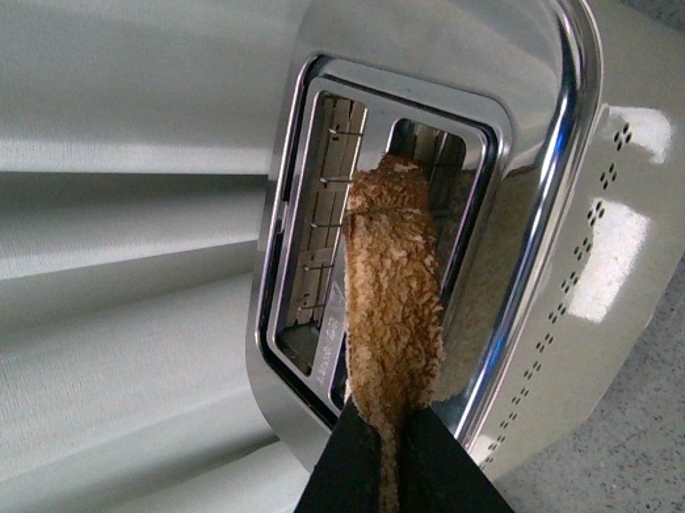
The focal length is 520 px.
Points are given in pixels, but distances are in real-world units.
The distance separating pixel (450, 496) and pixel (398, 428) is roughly 16mm.
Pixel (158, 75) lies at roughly 310mm from the camera.
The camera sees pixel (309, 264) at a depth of 270mm.
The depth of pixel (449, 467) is 73mm.
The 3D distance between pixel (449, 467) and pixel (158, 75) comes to 301mm.
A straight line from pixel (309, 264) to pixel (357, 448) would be 196mm long.
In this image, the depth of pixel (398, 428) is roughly 82mm.
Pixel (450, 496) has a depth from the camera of 68mm.
